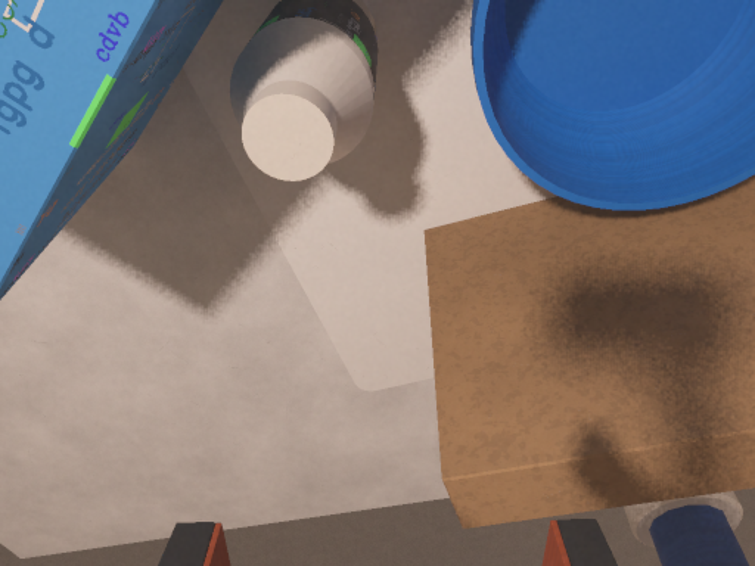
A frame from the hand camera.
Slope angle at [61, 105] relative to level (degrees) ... 0
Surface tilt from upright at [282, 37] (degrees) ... 31
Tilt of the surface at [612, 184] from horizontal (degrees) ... 85
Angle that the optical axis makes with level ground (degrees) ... 53
